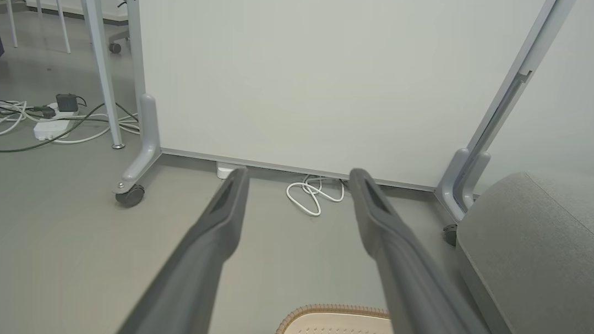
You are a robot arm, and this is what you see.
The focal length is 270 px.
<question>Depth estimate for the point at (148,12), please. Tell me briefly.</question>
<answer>About 631 mm.</answer>
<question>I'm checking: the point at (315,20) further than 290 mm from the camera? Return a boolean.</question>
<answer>True</answer>
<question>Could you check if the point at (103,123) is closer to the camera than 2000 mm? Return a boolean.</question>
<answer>True</answer>
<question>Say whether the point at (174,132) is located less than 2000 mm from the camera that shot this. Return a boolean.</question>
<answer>True</answer>
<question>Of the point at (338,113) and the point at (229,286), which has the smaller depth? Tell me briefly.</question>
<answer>Closer: the point at (229,286)</answer>
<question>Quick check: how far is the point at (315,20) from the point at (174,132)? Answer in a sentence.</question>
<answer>My estimate is 513 mm.</answer>
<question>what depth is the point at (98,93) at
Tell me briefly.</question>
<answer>Depth: 1304 mm.</answer>
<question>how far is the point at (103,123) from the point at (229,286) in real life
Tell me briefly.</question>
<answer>867 mm</answer>
